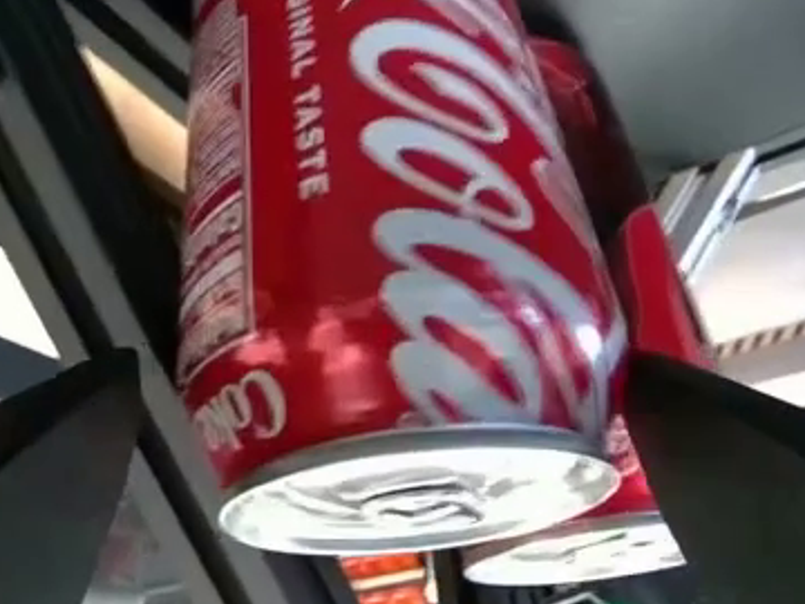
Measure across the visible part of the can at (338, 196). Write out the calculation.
True size ≈ 6.0 cm
Edge pixels: (189, 190), (578, 207)
Size in pixels = √((578 - 189)² + (207 - 190)²) = 389 px
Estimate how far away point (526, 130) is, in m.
0.109
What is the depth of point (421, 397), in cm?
8.6
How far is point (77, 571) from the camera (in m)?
0.086
